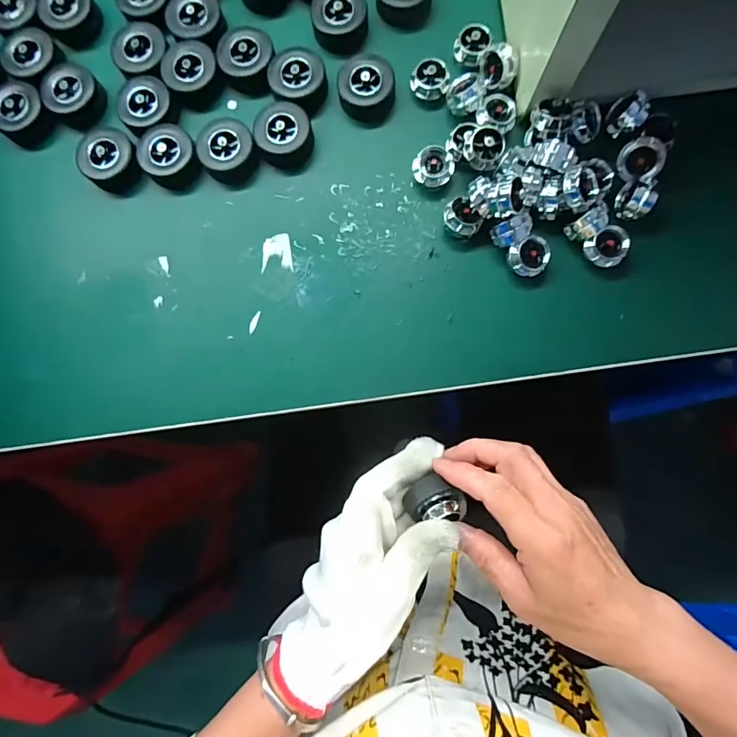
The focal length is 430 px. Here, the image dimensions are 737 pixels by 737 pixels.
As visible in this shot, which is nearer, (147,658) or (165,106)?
(165,106)

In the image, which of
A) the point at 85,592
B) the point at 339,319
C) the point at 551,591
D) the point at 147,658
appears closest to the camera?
the point at 551,591

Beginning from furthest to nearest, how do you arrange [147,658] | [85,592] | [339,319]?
1. [147,658]
2. [85,592]
3. [339,319]

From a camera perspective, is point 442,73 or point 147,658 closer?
point 442,73

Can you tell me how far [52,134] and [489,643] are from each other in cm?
49.1

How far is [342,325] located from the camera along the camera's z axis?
281 mm

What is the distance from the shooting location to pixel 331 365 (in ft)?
0.912

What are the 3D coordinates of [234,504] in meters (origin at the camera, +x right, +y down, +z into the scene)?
(-0.268, 0.271, 0.867)

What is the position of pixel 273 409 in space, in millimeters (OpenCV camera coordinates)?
(-61, 26, 278)

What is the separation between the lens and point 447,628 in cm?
32.8

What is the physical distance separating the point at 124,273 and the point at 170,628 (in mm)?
663

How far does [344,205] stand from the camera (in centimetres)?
29.4

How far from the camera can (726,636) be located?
2.611 feet

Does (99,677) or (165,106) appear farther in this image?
(99,677)

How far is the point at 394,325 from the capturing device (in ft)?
0.926

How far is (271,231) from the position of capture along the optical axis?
29.3 cm

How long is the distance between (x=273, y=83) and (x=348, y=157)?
0.069 meters

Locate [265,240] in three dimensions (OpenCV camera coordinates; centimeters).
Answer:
(-6.9, -8.6, 29.2)

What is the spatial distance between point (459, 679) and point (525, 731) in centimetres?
7.4

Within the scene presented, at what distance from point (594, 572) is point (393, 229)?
233mm

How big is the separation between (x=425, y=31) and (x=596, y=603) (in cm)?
38.4

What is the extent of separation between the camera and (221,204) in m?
0.301

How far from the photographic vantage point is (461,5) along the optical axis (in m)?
0.312
